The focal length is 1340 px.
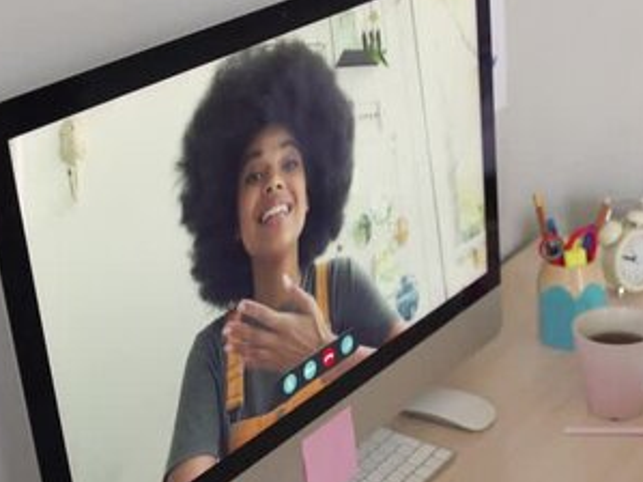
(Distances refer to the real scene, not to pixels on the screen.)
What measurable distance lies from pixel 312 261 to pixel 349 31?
187 millimetres

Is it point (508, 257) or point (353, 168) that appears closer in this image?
point (353, 168)

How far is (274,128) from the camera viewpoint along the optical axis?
1025 millimetres

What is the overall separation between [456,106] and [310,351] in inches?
11.1

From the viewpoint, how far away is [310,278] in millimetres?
1091

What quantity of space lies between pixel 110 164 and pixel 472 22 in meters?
0.44

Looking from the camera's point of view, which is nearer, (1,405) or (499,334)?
(1,405)

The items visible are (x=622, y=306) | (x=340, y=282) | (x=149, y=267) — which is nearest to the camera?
(x=149, y=267)

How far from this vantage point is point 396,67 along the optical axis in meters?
1.14

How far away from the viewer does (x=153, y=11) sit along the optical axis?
1087mm

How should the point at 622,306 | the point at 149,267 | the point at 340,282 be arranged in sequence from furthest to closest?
the point at 622,306 > the point at 340,282 > the point at 149,267

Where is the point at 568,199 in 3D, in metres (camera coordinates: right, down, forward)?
(0.33, -0.06, 1.75)

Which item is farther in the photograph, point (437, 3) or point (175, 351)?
point (437, 3)

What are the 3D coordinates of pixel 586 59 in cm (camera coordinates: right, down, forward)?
(34, -23, 172)

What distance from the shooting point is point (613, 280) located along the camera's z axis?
1558 millimetres

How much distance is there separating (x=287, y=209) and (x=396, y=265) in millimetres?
175

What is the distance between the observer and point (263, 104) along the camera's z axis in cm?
101

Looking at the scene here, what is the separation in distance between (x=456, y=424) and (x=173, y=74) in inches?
21.0

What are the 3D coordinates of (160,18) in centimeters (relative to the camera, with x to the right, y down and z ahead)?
(-13, -18, 109)

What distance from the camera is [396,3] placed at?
44.1 inches

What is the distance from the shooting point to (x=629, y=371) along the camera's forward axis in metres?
1.28

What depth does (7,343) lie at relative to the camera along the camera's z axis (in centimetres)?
105

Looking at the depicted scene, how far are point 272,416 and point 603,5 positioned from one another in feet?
2.88
